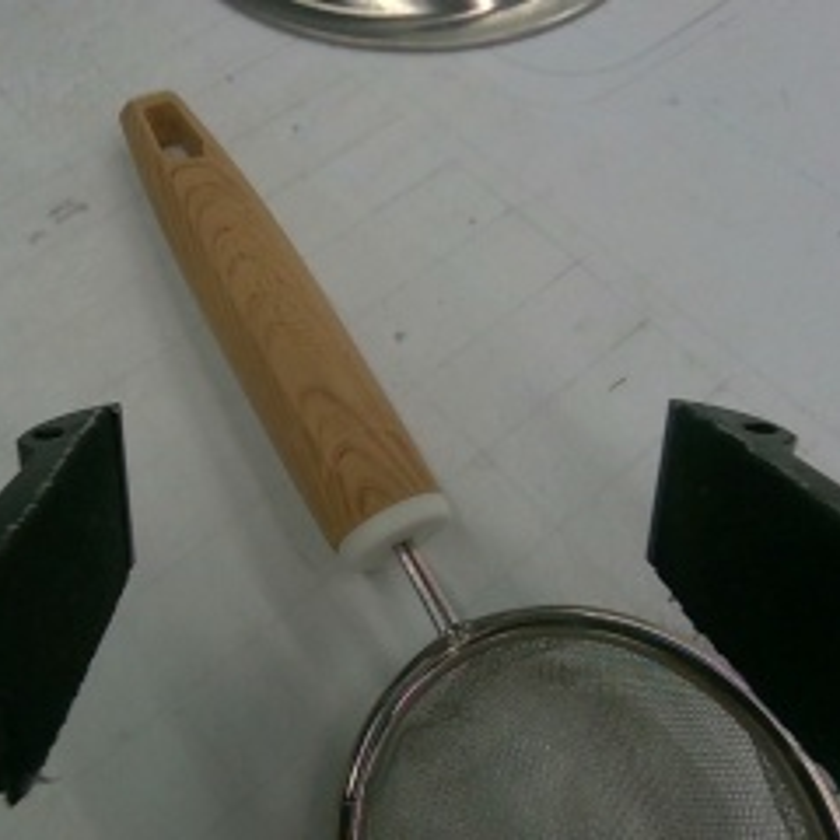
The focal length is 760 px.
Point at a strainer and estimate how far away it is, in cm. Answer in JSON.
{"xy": [561, 726], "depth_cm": 12.5}
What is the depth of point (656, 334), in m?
0.158
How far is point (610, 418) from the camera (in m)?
0.150
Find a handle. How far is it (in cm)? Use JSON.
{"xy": [351, 456], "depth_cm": 12.5}
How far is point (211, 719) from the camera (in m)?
0.127
